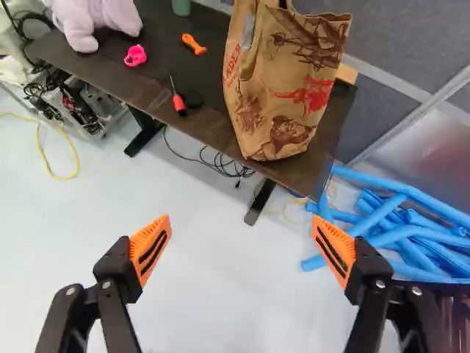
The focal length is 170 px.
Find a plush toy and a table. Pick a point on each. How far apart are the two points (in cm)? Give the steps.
Plush toy: at (96, 22), depth ≈ 55.6 cm
Table: at (323, 162), depth ≈ 48.9 cm
Difference across the image ≈ 86.2 cm
Depth difference = 55.6 - 48.9 = 6.7 cm
Total distance = √(difference across the image² + depth difference²) = √(86.2² + 6.7²) = 86.5 cm
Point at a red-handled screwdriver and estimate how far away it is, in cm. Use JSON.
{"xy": [178, 105], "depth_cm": 48.4}
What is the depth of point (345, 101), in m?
0.602
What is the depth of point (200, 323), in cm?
83.0
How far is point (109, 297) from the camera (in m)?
0.096
